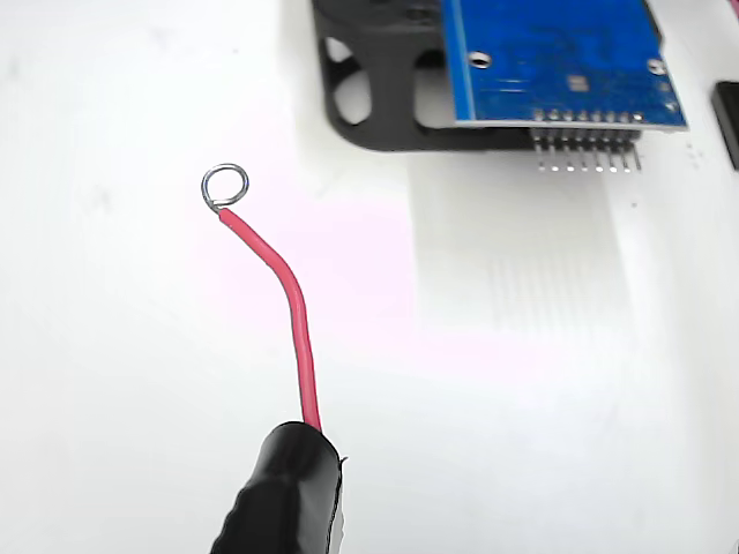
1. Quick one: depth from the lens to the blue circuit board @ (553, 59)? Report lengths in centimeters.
29.6
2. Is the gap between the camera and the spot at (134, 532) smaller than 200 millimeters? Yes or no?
No.
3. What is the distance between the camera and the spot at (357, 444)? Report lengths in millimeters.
295
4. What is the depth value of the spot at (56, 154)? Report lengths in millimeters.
383
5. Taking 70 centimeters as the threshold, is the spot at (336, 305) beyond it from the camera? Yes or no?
No.
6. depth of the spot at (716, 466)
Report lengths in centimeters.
28.1
